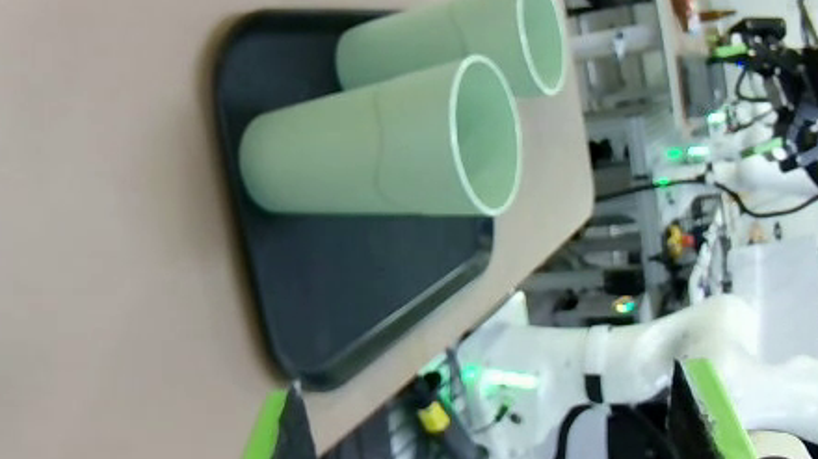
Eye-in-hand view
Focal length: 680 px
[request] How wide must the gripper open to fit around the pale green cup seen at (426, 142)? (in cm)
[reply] Probably around 7.0 cm.
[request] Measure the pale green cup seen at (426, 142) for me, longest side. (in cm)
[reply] close to 17.2 cm
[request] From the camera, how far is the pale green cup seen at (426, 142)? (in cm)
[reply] Somewhere near 33.1 cm.
